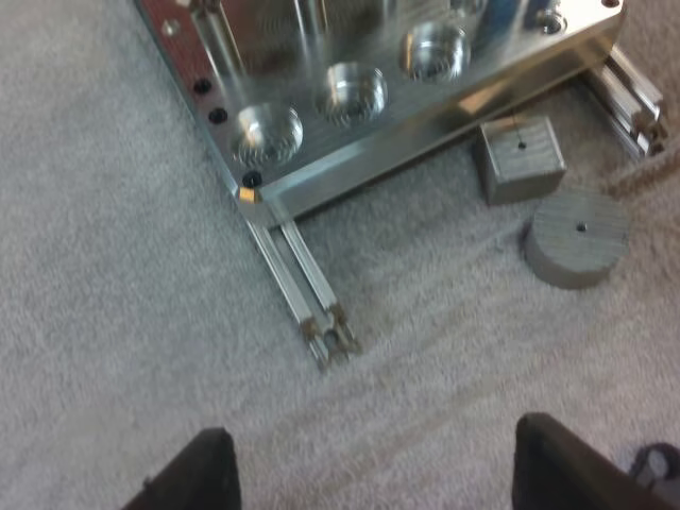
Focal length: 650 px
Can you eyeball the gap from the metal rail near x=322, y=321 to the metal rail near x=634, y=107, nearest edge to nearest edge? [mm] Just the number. 197
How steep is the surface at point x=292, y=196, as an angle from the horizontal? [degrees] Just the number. 85
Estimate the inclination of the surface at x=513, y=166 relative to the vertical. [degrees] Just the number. 89
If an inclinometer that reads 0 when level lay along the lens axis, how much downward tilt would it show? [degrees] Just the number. 66
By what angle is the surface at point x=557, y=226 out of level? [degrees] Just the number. 1
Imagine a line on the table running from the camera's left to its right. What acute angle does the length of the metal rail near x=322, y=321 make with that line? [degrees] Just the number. 63
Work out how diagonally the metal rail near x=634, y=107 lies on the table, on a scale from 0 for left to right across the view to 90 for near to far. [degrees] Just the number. 61
